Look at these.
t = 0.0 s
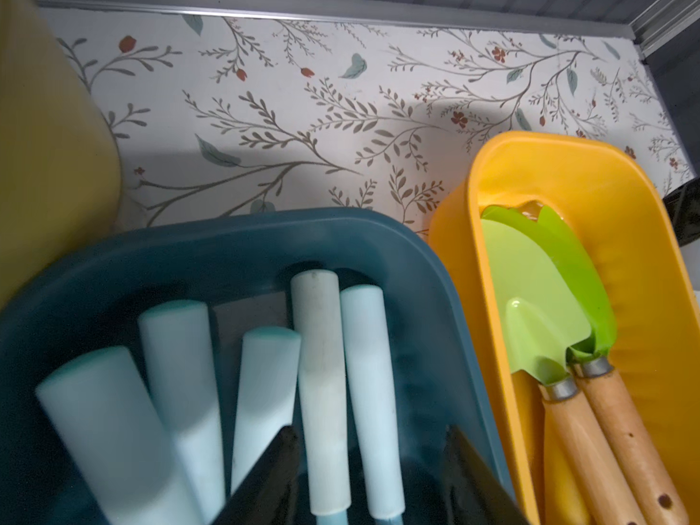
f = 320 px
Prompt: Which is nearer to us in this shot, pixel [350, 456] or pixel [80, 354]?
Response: pixel [80, 354]

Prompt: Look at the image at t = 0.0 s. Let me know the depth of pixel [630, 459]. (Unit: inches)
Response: approximately 6.5 inches

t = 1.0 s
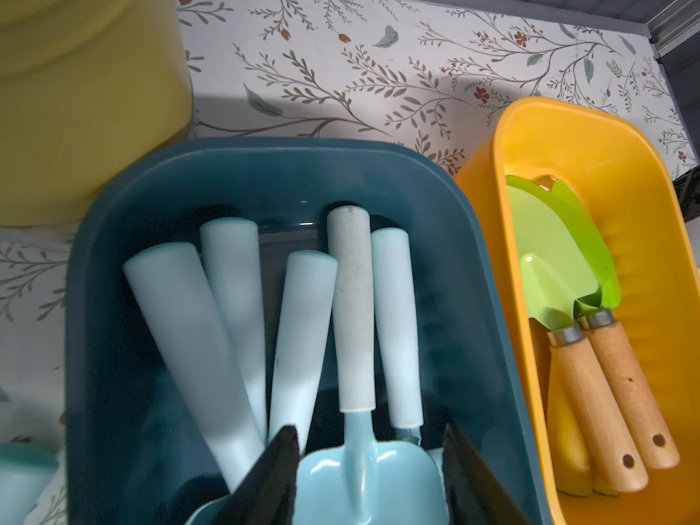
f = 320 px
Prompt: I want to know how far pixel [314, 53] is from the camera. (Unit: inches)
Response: approximately 8.9 inches

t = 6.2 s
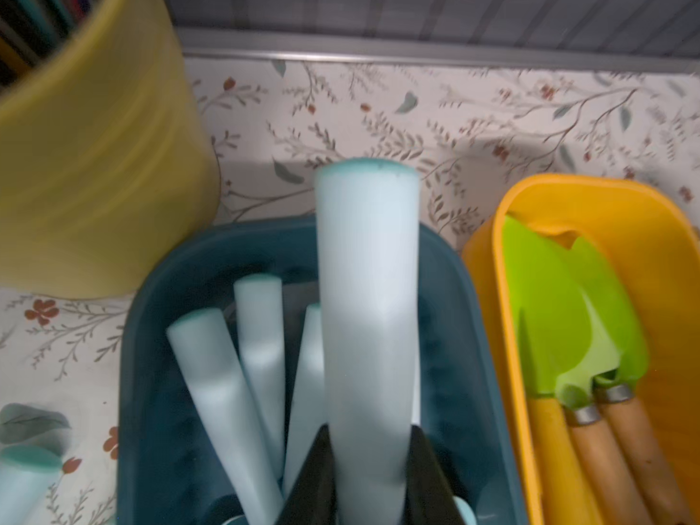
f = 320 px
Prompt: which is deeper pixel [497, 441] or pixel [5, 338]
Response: pixel [5, 338]

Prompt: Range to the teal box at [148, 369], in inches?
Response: approximately 5.6 inches

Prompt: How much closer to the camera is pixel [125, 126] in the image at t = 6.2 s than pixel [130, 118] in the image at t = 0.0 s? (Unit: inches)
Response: 3.8 inches

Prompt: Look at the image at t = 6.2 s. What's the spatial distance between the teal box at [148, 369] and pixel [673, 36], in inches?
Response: approximately 23.2 inches

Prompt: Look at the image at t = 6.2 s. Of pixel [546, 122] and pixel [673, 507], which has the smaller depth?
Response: pixel [673, 507]

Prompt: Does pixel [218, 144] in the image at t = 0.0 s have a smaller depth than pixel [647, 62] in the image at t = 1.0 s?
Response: yes

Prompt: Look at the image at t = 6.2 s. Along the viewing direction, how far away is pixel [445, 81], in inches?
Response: approximately 11.1 inches

